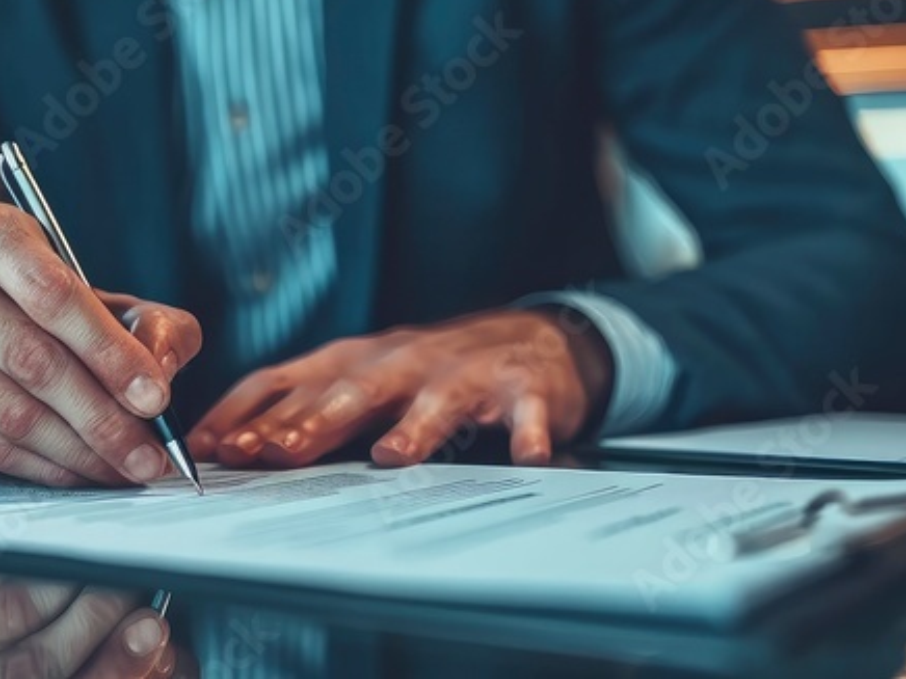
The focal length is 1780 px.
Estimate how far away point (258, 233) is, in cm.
89.6
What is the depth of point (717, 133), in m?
0.815
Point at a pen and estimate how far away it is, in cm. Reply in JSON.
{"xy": [63, 250], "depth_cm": 46.8}
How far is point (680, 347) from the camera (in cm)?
62.4
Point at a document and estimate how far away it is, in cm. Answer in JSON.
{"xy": [375, 526], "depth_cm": 36.6}
